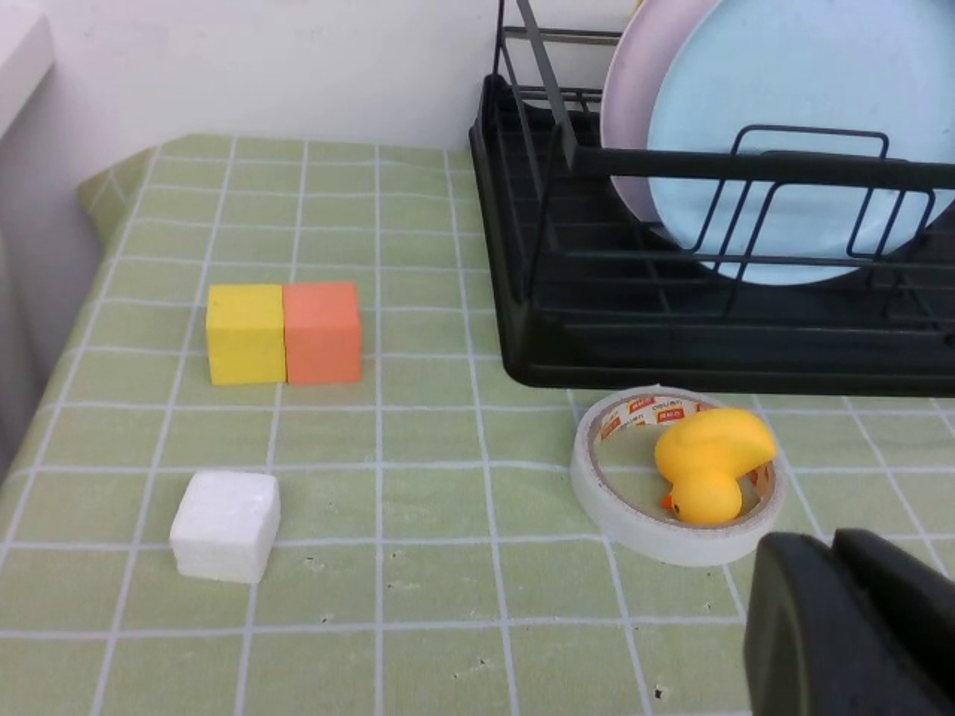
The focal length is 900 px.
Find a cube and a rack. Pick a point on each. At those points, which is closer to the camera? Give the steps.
Cube: pixel (224, 530), depth ≈ 34.9 cm
Rack: pixel (605, 306), depth ≈ 49.8 cm
Compare the depths: 34.9 < 49.8
Answer: cube
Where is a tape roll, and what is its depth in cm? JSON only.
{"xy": [667, 540], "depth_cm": 37.9}
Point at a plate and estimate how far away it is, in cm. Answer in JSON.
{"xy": [867, 66], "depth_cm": 49.2}
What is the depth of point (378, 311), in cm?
51.1
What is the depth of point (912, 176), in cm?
40.1
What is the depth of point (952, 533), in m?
0.414
